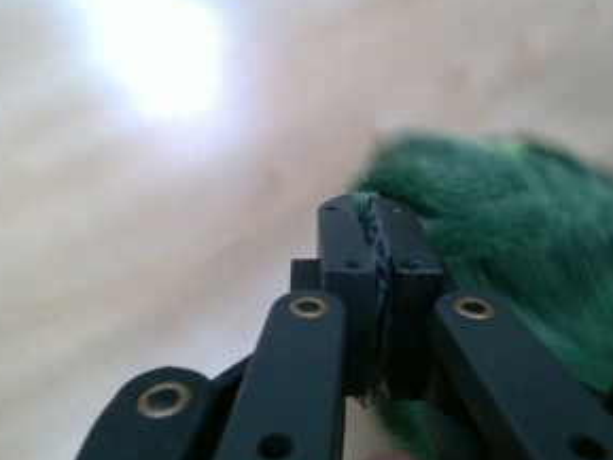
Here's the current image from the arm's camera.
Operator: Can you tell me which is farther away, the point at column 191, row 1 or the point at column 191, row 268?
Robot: point at column 191, row 1
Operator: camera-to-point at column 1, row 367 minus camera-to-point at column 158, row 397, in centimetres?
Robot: 10.3
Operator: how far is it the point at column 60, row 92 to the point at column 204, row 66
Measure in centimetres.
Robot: 7.2
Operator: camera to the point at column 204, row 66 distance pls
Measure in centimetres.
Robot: 23.6
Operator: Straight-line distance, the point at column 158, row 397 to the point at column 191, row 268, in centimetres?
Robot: 12.3
